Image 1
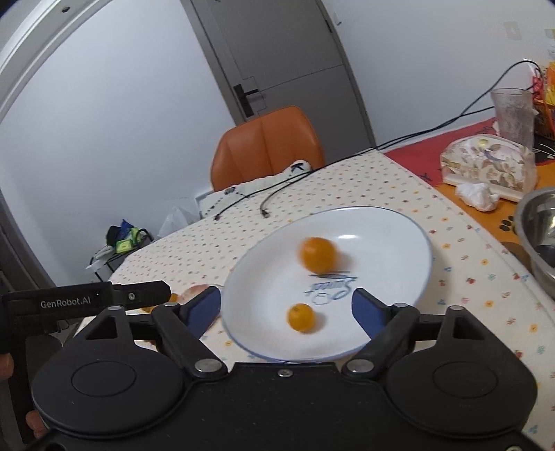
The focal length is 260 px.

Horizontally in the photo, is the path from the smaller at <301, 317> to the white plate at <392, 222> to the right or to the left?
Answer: right
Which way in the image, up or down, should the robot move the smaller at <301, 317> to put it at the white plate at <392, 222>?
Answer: up
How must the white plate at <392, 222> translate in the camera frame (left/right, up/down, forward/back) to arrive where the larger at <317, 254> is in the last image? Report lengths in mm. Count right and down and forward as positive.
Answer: [-80, +33, +3]
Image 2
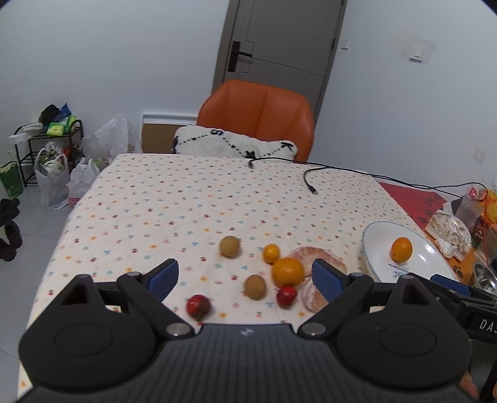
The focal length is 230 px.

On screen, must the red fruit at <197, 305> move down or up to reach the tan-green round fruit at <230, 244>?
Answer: up
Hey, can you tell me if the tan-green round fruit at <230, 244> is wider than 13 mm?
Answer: Yep
